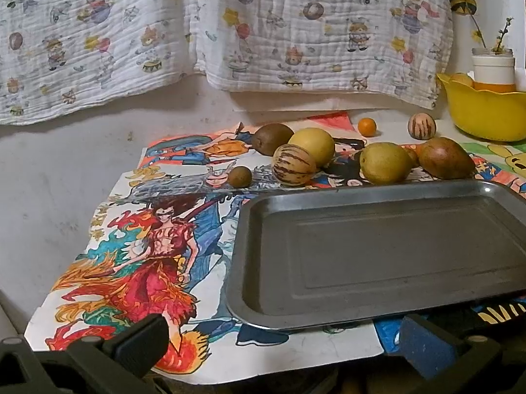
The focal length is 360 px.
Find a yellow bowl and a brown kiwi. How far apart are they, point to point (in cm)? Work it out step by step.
Yellow bowl: at (482, 114), depth ≈ 52.1 cm
Brown kiwi: at (271, 136), depth ≈ 51.3 cm
Offset in the image plane ≈ 35.7 cm
Depth offset = 52.1 − 51.3 = 0.8 cm
Total distance = √(offset in the image plane² + depth offset²) = √(35.7² + 0.8²) = 35.7 cm
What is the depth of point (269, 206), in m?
0.384
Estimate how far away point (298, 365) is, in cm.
20.4
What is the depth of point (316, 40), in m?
0.564
